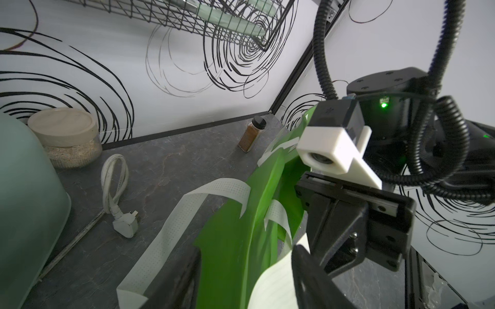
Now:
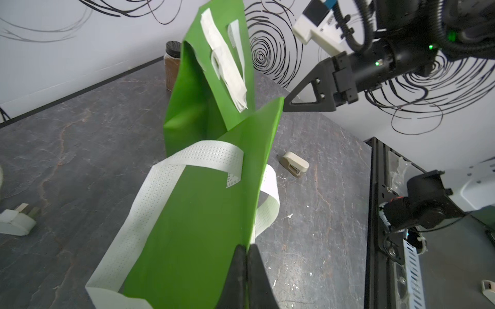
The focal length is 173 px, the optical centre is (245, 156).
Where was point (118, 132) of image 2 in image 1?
[200, 170]
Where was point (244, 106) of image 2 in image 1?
hidden
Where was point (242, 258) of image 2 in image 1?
on the gripper
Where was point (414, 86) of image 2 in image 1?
[453, 207]
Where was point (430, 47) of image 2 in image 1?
moved
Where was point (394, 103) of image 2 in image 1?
[431, 215]
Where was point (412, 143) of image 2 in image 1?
[448, 262]
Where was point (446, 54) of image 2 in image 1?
moved
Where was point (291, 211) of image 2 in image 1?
hidden
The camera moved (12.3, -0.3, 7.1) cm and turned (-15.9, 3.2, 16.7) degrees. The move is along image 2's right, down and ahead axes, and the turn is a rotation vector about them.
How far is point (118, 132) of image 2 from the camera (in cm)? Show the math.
Match in image 1: (200, 170)
Lens distortion: small
Without the rotation = (200, 170) rotated by (15.9, -3.2, -16.7) degrees = (188, 136)
Parallax in x = 188 - 118 = 70 px
Pixels from centre = 188 - 245 = -57 px
Depth = (focal length * move right - pixels from centre * move ahead) / parallax = (173 * 12.3 - (-57) * 7.1) / 70 = (2127.9 - (-404.7)) / 70 = 2532.6 / 70 = 36.2 cm
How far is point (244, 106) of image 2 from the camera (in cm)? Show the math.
Match in image 1: hidden, so can't triangulate
Depth ~ 33.6 cm
